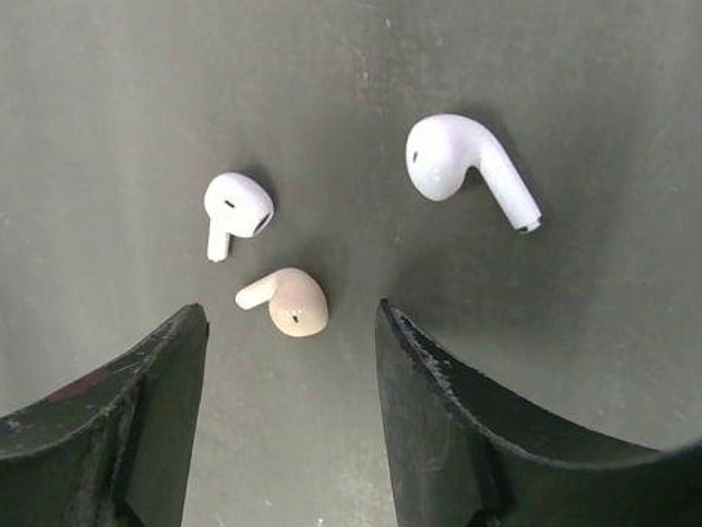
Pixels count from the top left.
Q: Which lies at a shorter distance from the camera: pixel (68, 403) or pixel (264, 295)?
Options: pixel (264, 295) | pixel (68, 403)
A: pixel (68, 403)
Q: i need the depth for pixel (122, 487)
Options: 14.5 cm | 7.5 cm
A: 7.5 cm
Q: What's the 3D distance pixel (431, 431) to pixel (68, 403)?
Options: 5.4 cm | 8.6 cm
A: 5.4 cm
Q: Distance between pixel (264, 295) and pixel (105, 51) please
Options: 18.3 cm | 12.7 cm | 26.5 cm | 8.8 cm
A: 8.8 cm
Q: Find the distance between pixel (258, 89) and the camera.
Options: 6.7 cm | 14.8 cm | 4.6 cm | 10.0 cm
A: 14.8 cm
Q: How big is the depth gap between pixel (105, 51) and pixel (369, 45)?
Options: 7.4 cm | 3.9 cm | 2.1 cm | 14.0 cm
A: 3.9 cm
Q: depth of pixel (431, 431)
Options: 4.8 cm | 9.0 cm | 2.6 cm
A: 9.0 cm
